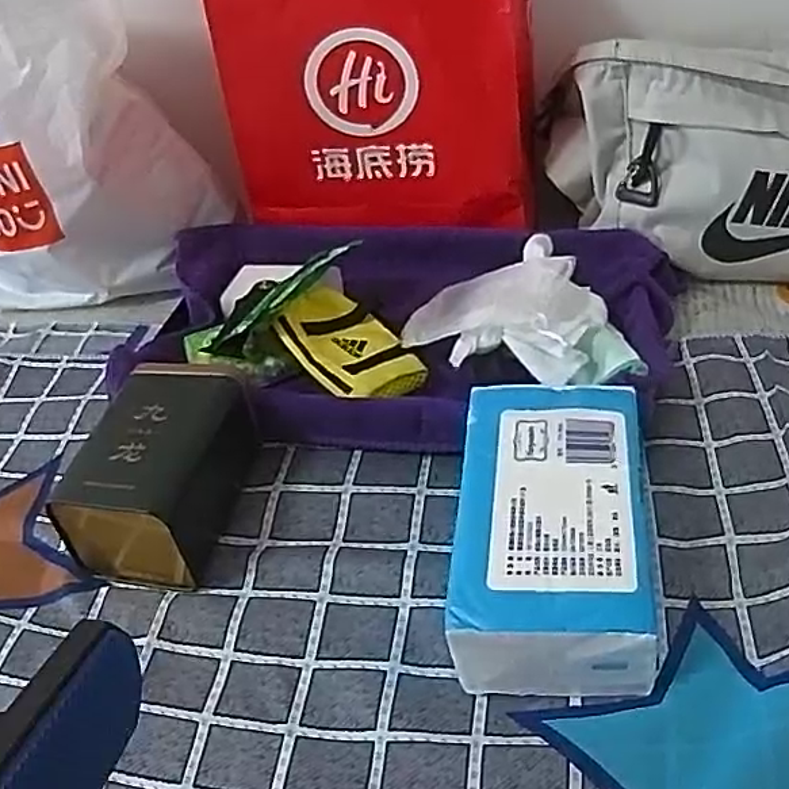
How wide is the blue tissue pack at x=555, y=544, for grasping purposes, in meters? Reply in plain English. The span of the blue tissue pack at x=555, y=544 from edge to edge is 0.09 m.
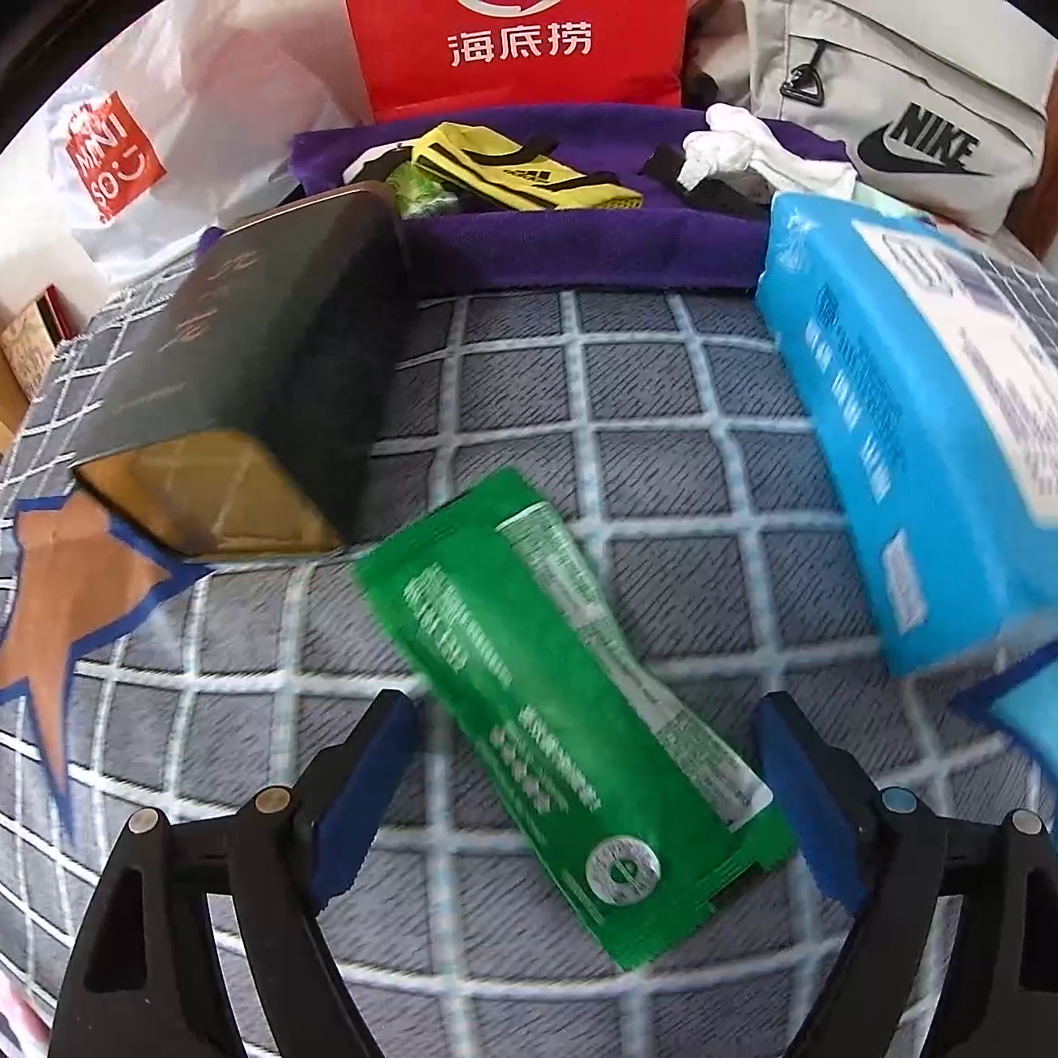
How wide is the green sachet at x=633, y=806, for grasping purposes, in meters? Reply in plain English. The span of the green sachet at x=633, y=806 from edge to edge is 0.04 m.
